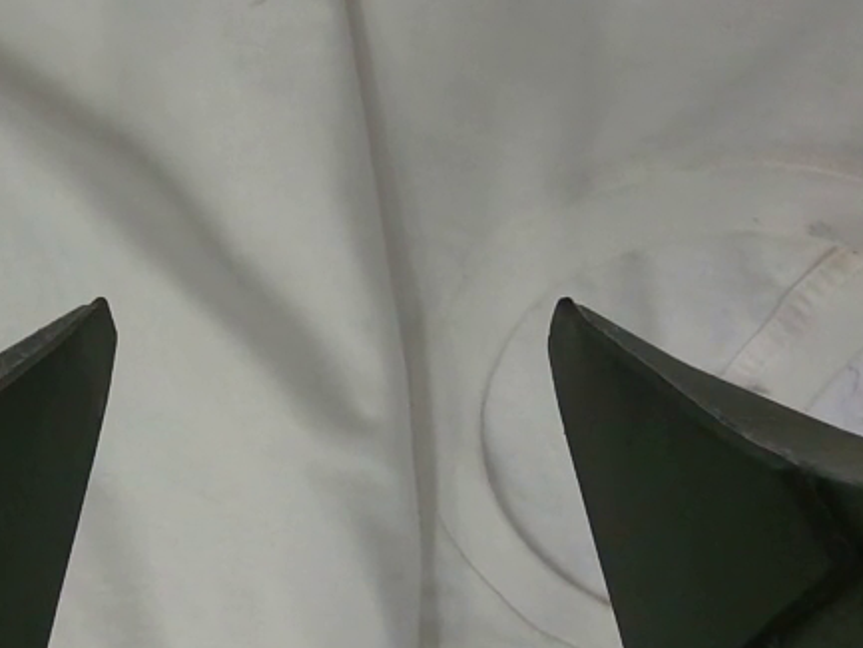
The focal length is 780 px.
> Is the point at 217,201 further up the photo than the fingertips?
yes
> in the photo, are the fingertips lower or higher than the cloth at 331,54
lower
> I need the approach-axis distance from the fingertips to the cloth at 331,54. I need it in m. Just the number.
0.11
